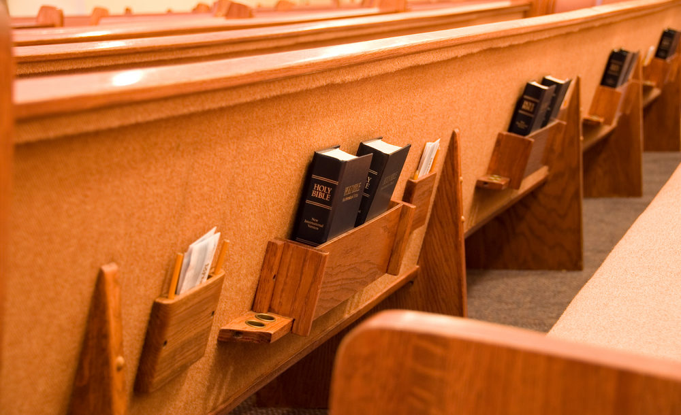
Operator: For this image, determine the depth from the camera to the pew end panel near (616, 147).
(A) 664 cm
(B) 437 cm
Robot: (B) 437 cm
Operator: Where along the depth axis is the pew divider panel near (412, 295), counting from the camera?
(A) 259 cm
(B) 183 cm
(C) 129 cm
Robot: (A) 259 cm
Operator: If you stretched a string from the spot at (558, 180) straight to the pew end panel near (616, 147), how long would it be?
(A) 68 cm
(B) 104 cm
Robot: (B) 104 cm
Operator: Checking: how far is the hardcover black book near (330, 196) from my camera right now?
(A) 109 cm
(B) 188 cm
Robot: (B) 188 cm
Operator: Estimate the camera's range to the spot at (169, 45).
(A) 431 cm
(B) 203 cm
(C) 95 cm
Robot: (B) 203 cm
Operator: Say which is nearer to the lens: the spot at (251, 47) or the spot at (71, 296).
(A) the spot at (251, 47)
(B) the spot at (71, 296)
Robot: (B) the spot at (71, 296)
